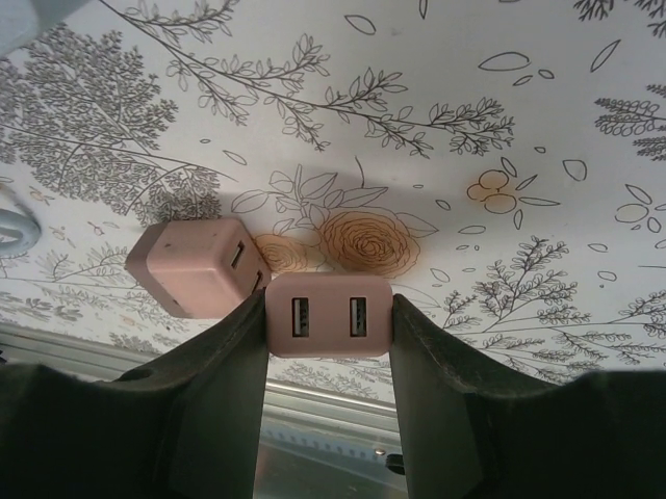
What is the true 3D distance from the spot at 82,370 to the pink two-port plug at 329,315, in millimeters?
360 millimetres
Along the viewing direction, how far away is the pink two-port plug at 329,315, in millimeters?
130 millimetres
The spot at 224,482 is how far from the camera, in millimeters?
85 millimetres
